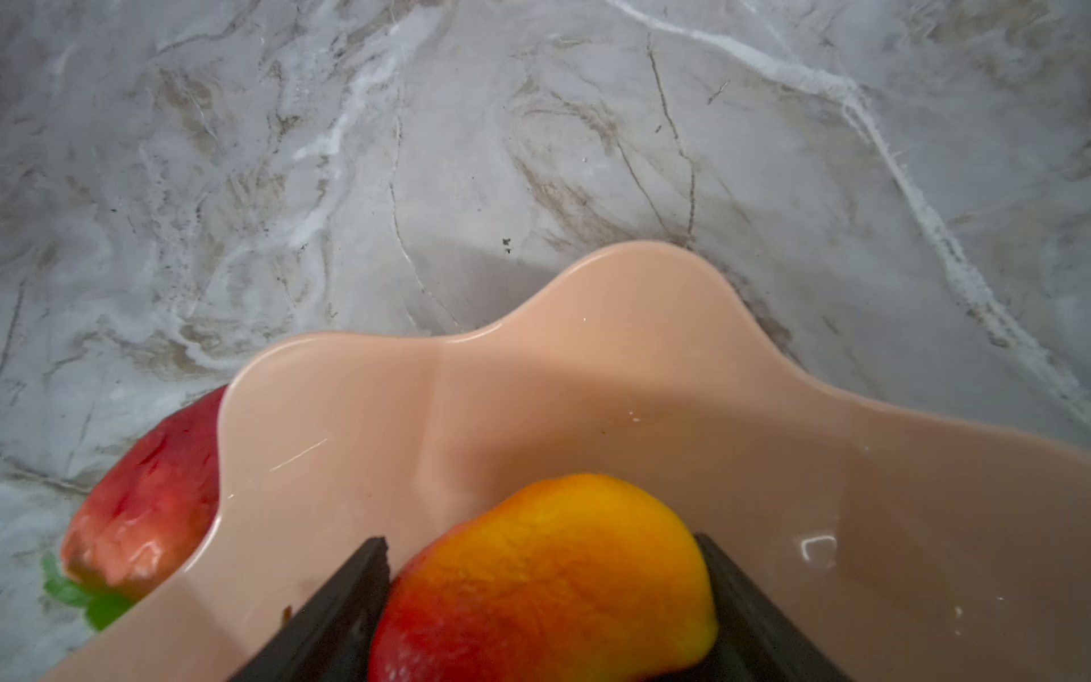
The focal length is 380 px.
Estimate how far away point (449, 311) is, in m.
0.17
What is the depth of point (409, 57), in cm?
20.0
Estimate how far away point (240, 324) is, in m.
0.18
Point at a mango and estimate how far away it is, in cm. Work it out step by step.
Position in the image: (566, 588)
Edges: (397, 577), (708, 577)
Size in pixels = 708 - 397 = 311 px
Real size ~ 6.3 cm
Depth = focal length * real size / size in pixels = 380 * 6.3 / 311 = 7.7 cm
